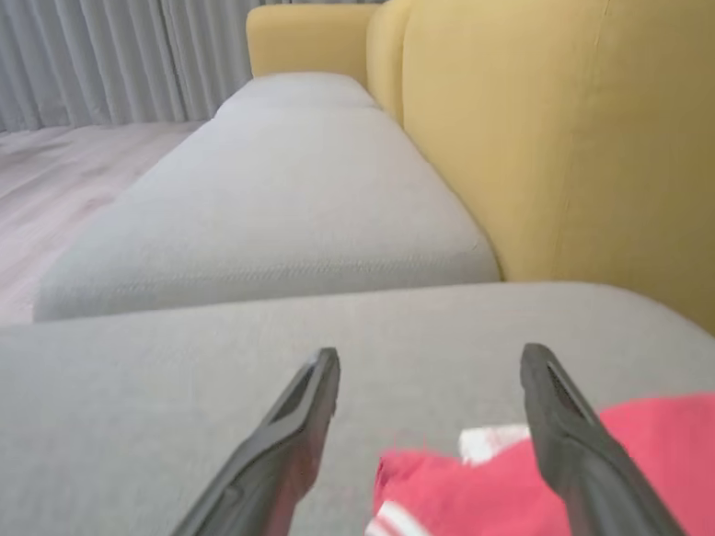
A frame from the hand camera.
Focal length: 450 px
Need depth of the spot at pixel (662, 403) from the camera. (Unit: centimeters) About 19 centimetres.
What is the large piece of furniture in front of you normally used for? Sitting or lounging on
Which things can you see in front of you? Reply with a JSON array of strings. ["sofa", "red and white fabric", "curtain", "floor", "gripper fingers"]
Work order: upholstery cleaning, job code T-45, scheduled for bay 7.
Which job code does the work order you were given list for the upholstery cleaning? The job code listed is T-45.
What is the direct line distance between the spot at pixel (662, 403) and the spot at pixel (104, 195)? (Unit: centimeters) About 218 centimetres.
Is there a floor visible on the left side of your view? Yes, part of a pale floor is visible on the left.
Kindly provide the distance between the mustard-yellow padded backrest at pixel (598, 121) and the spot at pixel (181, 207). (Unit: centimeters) About 52 centimetres.
